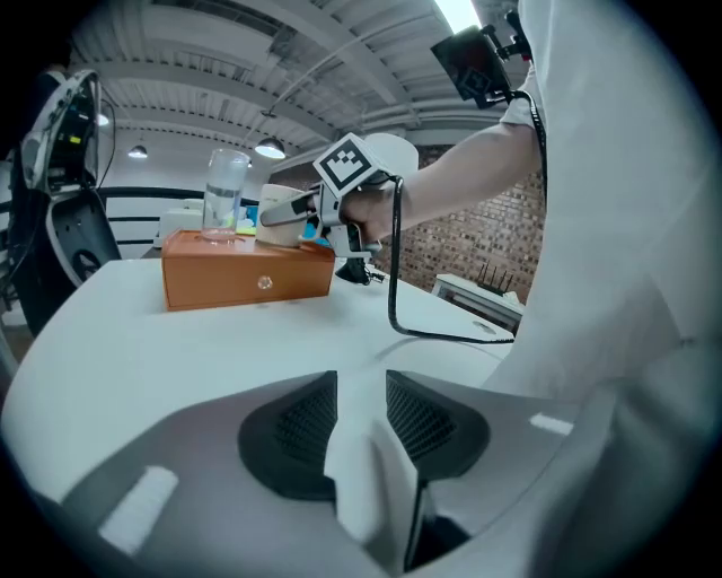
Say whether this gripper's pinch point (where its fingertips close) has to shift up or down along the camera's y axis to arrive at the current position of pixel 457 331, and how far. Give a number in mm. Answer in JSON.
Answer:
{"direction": "down", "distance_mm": 32}

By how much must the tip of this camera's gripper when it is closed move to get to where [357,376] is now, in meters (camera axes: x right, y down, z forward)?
(-0.011, 0.030, 0.042)

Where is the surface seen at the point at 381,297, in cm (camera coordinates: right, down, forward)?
(4.9, 1.9, 38.8)

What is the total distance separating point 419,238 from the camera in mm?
2091

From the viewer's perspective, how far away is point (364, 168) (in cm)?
18.1

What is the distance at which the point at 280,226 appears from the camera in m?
0.24

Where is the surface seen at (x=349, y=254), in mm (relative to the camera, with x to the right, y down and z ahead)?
(-17, -52, 249)

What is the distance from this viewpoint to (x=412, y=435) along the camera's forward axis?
7.2cm

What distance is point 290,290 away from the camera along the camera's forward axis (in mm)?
251

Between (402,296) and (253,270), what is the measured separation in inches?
13.78

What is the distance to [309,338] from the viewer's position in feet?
0.61

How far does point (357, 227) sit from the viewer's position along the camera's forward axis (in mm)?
236

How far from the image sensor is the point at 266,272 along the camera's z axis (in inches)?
8.39

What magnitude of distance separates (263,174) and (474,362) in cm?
634.7

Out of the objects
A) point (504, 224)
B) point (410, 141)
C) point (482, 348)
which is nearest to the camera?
point (482, 348)

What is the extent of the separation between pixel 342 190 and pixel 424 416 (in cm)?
22.9

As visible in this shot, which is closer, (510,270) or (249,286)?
(249,286)

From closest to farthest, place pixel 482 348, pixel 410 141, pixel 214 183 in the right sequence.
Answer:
pixel 214 183 → pixel 482 348 → pixel 410 141

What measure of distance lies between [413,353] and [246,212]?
2.897ft

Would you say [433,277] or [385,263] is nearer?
[433,277]

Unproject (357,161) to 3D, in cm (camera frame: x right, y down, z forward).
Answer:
(-0.4, -15.6, 18.1)

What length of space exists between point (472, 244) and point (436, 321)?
182.9cm

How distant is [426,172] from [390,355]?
0.770 feet

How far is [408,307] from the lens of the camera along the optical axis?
37.0 centimetres

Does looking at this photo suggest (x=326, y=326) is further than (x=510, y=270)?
No

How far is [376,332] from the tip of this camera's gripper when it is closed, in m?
0.13

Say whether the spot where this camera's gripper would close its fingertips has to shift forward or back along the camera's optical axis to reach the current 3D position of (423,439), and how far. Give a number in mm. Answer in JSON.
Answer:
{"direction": "back", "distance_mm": 47}
